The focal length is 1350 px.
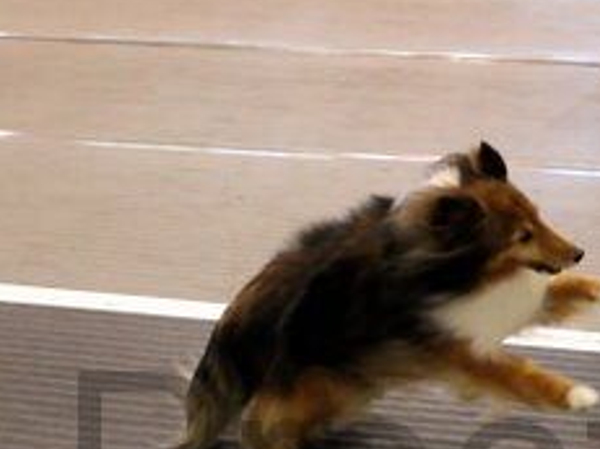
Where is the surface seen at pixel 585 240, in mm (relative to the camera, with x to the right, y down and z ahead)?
(682, 37, 3209)

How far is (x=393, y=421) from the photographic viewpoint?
2.54 metres

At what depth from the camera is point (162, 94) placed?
169 inches

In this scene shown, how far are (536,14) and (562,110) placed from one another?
891 mm

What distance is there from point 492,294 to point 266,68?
7.91ft

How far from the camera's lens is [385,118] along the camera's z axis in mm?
3991

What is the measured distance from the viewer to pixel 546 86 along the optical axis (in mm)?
4151

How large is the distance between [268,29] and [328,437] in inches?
99.0

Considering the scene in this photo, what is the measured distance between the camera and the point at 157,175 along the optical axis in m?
3.72

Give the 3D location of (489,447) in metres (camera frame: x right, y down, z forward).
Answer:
(0.35, 0.41, 2.45)

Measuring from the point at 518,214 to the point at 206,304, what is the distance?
1055mm

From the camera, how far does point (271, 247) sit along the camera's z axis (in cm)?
327

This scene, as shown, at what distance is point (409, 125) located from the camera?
393cm

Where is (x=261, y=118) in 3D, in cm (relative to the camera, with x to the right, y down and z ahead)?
(-11, -32, 406)

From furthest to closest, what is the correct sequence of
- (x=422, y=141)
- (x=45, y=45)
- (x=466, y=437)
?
(x=45, y=45), (x=422, y=141), (x=466, y=437)

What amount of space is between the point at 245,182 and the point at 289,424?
4.52ft

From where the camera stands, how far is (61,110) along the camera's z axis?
423 centimetres

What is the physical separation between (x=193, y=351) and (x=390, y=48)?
6.52 ft

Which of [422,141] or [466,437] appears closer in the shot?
[466,437]

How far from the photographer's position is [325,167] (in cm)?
370

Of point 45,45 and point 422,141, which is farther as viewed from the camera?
point 45,45

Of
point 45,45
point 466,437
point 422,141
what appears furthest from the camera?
point 45,45
